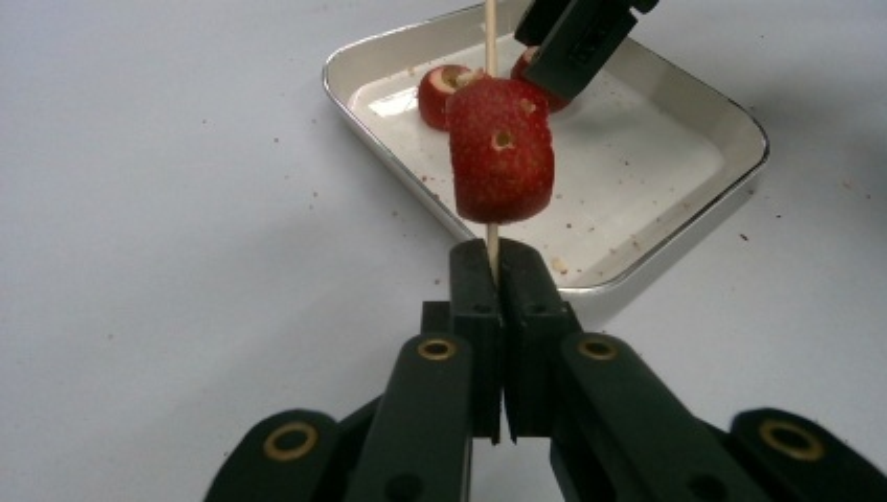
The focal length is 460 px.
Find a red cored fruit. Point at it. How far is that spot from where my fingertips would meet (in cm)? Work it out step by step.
Where the fingertips would meet: pixel (482, 281), depth ≈ 11.4 cm
Red cored fruit: pixel (496, 109), depth ≈ 7.7 cm
Ahead = object depth − fingertip depth = 7.7 − 11.4 = -3.7 cm
Right of the fingertips ≈ -0.1 cm
Down from the fingertips ≈ -3.2 cm
Distance = √(ahead² + right² + down²) = √((-3.7)² + (-0.1)² + (-3.2)²) = 4.9 cm
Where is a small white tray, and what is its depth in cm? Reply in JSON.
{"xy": [660, 145], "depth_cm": 20.5}
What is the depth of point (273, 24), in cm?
23.5
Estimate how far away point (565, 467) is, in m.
0.07
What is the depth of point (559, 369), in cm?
6.7
